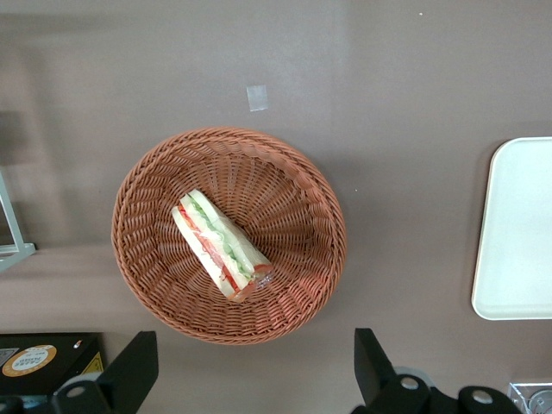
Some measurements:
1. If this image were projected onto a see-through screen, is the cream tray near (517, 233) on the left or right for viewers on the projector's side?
Right
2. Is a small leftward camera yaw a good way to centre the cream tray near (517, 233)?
No
